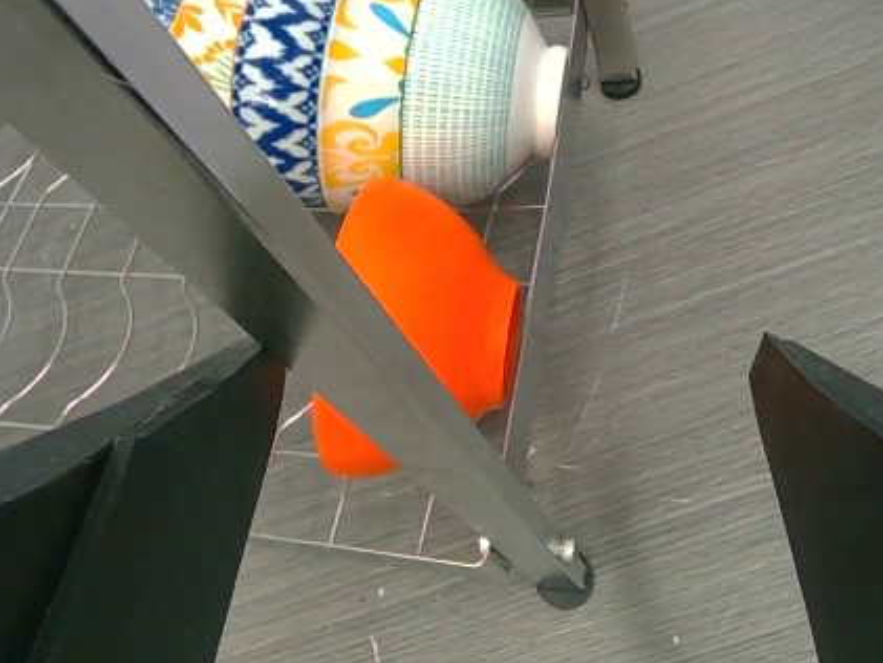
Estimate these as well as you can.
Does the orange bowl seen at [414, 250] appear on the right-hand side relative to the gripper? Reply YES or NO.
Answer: NO
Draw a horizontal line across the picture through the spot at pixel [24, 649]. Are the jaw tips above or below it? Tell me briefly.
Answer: The jaw tips appear above the spot at pixel [24, 649] in the picture.
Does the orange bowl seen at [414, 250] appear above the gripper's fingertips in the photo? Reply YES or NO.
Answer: YES.
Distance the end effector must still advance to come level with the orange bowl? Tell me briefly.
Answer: Around 96mm to go.
